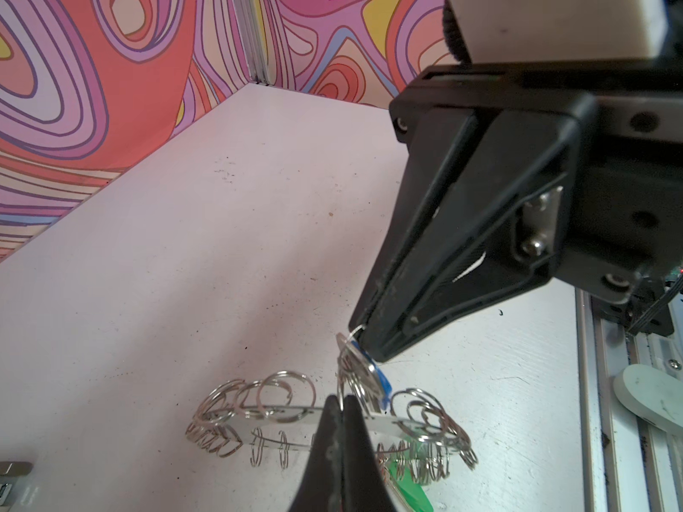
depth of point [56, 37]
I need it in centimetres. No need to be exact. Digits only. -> 41
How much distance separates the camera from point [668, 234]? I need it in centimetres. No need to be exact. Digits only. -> 8
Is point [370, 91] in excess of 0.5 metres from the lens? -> yes
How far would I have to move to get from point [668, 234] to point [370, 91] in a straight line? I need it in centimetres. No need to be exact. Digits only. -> 69
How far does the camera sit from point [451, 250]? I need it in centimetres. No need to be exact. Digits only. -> 8
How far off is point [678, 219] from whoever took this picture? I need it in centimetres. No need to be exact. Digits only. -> 8
